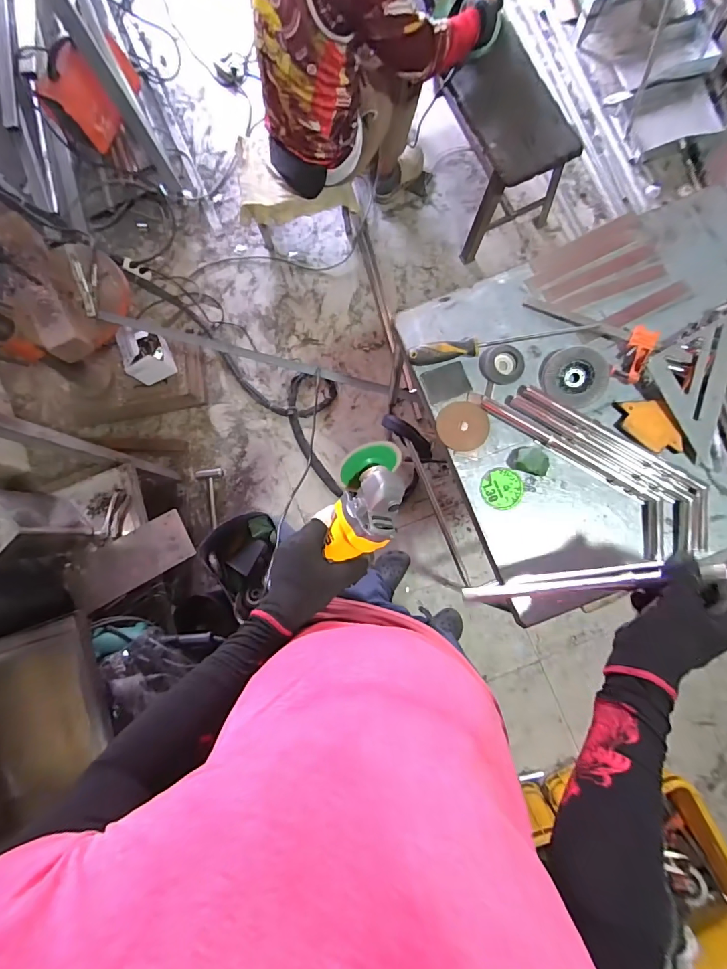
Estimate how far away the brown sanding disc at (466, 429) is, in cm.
66.2
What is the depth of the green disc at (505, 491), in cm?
65.2
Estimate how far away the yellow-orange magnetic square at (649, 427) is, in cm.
63.3
